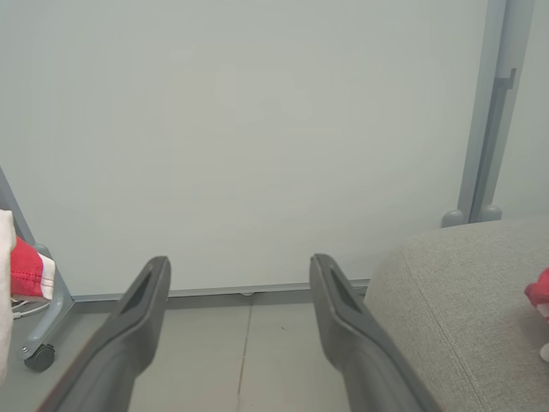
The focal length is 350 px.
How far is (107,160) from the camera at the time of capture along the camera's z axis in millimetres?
698

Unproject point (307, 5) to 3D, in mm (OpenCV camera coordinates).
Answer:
(52, -329, 601)

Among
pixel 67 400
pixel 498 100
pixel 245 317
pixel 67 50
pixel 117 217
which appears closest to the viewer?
pixel 67 400

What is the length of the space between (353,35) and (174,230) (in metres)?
0.520

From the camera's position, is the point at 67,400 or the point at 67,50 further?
the point at 67,50

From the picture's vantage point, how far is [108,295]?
0.850 m

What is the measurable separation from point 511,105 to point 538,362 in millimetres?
555

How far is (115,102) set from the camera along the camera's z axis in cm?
65.0

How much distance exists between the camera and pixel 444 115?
684 mm

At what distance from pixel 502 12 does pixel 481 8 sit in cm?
3.9

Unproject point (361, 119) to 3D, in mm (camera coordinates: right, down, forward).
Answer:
(160, -161, 682)

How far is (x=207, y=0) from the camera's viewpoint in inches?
23.27

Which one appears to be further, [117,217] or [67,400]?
[117,217]

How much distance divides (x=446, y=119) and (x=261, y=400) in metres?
0.632

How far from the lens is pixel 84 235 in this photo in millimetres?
774

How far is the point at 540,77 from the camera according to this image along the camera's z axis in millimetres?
660

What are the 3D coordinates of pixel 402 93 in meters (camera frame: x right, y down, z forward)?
(0.227, -0.201, 0.665)

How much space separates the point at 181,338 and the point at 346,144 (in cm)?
57.7

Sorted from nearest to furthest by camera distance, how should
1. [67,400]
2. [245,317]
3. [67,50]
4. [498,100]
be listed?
[67,400], [67,50], [498,100], [245,317]

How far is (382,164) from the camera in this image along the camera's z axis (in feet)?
2.360

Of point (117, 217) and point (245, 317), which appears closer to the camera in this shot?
point (117, 217)

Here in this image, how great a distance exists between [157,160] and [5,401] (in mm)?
621

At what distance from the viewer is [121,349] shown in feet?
0.232
